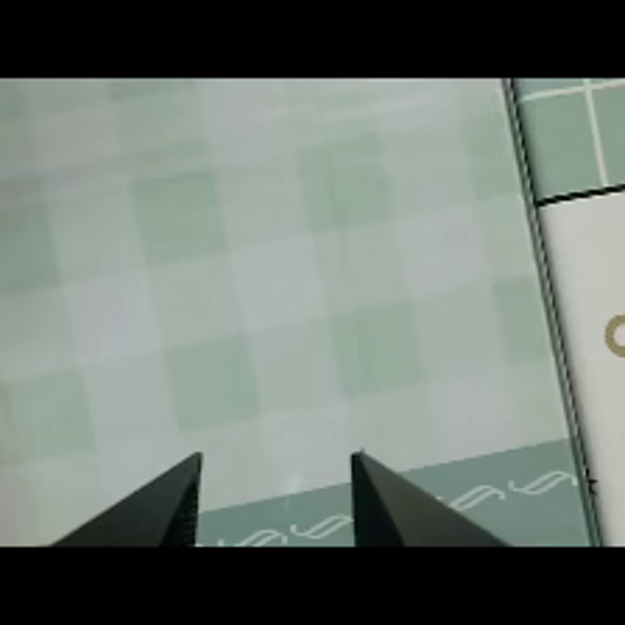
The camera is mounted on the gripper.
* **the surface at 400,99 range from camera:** 30 cm
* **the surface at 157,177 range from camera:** 31 cm
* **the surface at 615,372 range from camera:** 29 cm
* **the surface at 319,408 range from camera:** 30 cm
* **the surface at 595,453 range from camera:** 29 cm
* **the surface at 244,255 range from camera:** 30 cm
